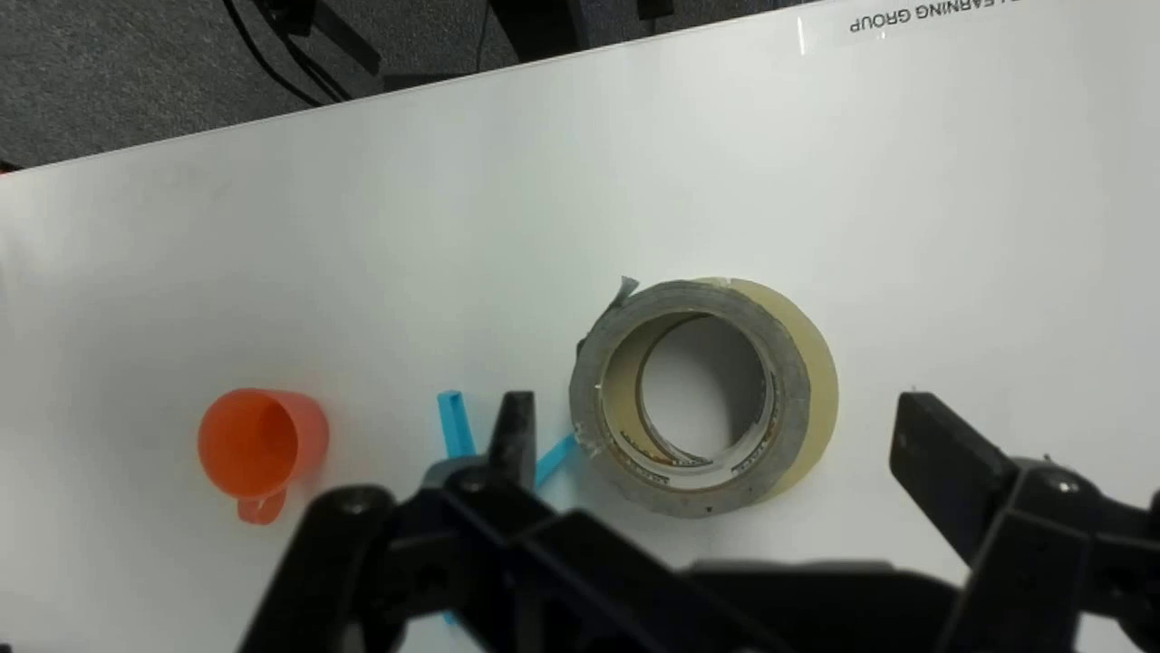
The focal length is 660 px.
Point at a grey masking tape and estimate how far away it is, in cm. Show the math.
Location: (682, 483)
Edge pixels: (703, 278), (703, 516)
Size in the image = 516 - 278 = 238 px
Actual size ~ 10.0 cm
Distance = focal length * actual size / size in the image = 660 * 10.0 / 238 = 27.7 cm
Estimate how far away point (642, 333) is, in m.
0.297
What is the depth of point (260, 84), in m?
1.198
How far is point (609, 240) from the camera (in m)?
0.353
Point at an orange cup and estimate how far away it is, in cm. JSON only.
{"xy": [264, 433], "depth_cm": 36.9}
